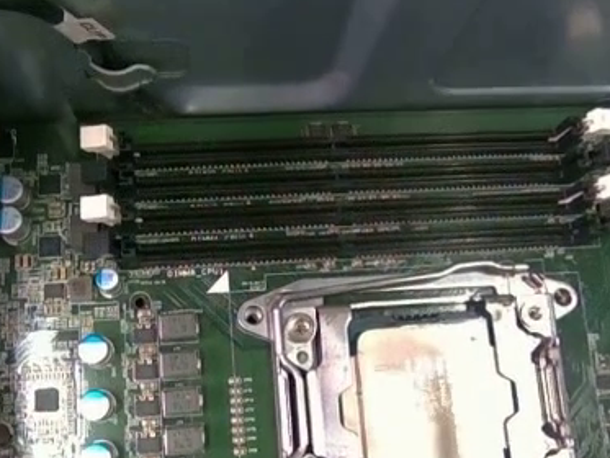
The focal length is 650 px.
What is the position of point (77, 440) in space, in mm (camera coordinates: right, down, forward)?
(-63, 59, 172)

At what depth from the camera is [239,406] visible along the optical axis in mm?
181

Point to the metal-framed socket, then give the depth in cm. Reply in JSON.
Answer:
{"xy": [295, 383], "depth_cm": 18.1}

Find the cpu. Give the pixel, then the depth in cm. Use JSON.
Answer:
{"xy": [432, 401], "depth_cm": 18.1}

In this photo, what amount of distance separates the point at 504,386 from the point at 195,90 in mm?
127

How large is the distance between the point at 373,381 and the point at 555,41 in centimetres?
10.7

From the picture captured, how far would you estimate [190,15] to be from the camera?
0.538 ft

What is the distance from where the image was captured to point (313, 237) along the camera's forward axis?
0.195 m

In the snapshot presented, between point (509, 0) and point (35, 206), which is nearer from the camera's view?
point (509, 0)

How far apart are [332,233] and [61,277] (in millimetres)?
81

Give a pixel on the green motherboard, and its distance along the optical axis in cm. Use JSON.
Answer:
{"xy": [188, 429], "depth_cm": 17.0}

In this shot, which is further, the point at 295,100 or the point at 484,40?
the point at 295,100

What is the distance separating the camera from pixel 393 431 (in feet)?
0.581

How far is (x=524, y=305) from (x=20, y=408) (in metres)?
0.149

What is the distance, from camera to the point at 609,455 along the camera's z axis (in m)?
0.191

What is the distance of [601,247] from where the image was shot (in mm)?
209

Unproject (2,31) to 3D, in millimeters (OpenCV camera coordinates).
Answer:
(-73, -47, 156)

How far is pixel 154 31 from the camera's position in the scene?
169 mm

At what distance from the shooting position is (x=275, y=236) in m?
0.195
